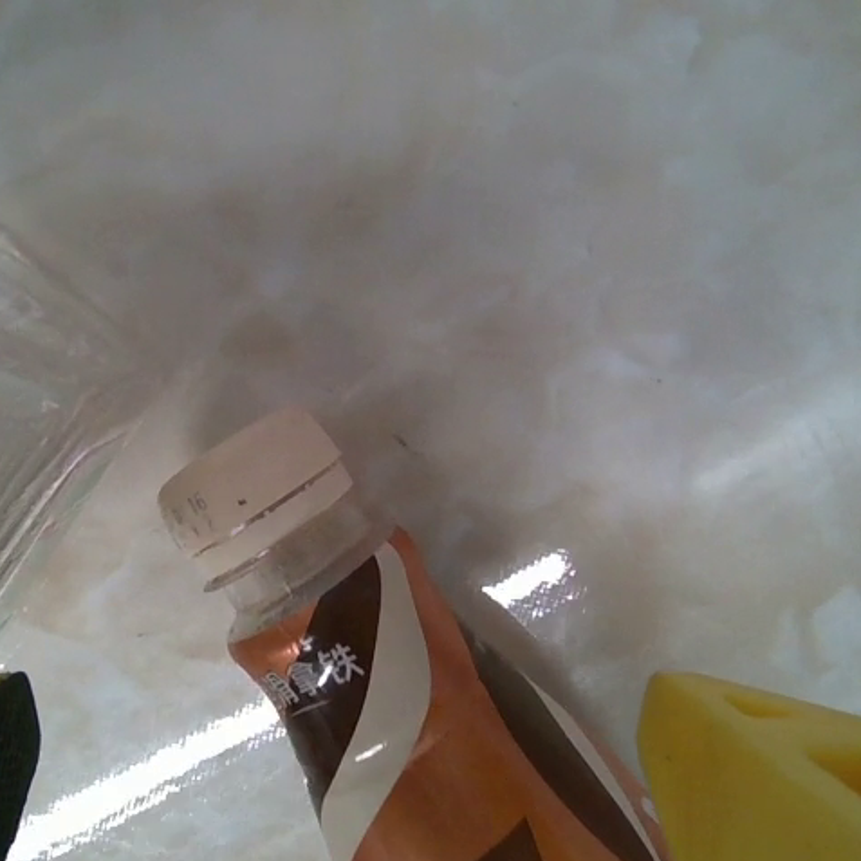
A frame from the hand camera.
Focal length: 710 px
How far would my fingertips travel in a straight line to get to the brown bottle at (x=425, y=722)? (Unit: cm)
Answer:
2
